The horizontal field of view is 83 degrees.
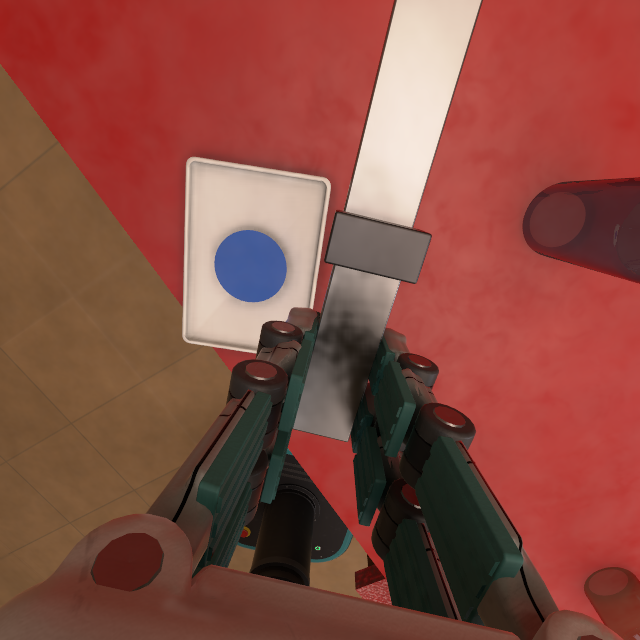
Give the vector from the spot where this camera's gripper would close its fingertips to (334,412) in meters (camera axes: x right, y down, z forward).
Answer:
(0.000, 0.012, 0.007)

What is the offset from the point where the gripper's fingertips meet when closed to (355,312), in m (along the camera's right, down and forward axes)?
(0.008, -0.031, -0.008)

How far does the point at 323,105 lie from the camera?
1.009 feet

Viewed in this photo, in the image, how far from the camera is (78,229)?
3.623 feet

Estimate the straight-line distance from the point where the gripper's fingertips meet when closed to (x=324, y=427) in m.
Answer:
0.022

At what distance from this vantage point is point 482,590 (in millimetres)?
63

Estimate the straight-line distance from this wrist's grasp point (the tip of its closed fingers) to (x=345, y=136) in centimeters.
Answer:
25.3

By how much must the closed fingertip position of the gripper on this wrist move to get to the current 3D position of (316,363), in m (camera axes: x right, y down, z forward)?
(-0.007, -0.010, 0.000)

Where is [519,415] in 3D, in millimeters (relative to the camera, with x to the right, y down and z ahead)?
(221, 106, 398)

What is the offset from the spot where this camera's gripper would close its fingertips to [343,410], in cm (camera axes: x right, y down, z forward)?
(0.4, 1.1, 0.6)

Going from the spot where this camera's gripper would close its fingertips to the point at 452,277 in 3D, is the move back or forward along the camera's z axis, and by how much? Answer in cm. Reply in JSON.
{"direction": "forward", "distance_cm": 20.5}

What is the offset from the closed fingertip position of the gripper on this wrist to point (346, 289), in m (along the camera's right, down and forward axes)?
(0.004, -0.039, -0.011)

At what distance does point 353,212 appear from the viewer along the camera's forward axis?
5.46 inches

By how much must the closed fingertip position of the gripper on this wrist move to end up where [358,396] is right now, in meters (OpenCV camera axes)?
(0.010, 0.004, 0.004)

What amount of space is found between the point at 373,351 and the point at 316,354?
2.3 centimetres

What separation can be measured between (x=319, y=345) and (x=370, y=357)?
0.069ft

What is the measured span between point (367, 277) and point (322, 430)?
0.070 meters

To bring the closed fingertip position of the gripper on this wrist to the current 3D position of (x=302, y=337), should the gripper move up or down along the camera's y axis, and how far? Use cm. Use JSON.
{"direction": "up", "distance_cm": 2.1}

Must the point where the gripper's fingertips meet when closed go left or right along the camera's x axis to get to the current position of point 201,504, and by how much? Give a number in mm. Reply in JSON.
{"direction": "left", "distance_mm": 26}

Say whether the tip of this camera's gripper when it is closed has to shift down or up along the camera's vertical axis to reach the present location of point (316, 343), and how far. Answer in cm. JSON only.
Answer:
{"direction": "up", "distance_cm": 1.8}
